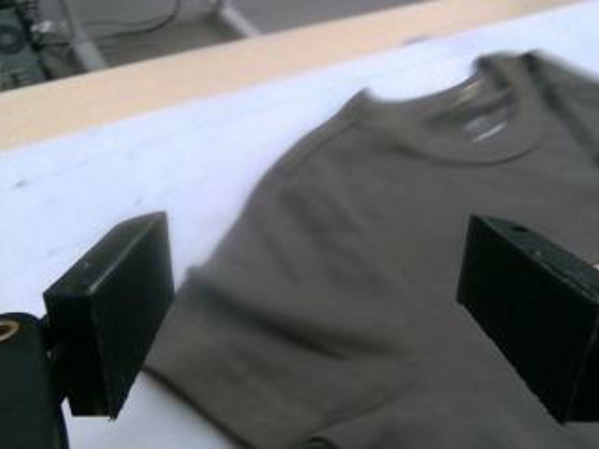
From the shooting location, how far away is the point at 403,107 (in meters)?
0.260

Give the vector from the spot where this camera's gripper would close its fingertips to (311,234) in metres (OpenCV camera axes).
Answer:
(0.002, -0.003, 0.075)

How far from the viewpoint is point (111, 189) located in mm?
195

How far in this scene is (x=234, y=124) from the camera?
0.236m

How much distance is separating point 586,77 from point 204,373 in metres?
0.327

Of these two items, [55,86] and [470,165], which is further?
[55,86]

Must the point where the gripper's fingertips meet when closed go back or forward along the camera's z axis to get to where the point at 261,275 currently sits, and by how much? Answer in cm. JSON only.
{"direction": "forward", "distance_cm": 5.9}

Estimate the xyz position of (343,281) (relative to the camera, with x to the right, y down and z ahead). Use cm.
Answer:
(1.8, 2.4, 17.5)

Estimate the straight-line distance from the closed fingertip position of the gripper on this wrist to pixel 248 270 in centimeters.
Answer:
6.6

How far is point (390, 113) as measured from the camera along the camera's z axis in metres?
0.254

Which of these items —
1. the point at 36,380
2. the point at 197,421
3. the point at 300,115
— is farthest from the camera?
the point at 300,115

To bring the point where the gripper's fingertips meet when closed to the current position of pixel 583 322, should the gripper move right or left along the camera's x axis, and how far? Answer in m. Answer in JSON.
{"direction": "right", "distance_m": 0.044}

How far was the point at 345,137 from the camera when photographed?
0.237m

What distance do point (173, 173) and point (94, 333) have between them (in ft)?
0.497

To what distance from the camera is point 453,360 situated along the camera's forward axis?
0.158 m

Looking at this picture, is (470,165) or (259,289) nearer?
(259,289)

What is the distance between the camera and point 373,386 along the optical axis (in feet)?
0.487

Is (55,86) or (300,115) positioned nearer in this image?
(300,115)

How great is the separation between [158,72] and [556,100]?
0.277 meters

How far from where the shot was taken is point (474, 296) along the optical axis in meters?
0.102

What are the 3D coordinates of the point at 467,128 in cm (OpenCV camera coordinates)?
(10.1, -5.8, 25.1)

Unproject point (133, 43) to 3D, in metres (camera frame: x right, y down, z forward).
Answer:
(-0.641, -0.698, 1.531)

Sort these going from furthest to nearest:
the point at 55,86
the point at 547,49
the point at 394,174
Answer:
1. the point at 547,49
2. the point at 55,86
3. the point at 394,174

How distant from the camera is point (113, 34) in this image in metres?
1.562

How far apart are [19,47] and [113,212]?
1213 mm

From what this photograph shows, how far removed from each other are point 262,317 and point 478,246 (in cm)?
9.0

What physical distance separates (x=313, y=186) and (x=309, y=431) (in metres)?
0.115
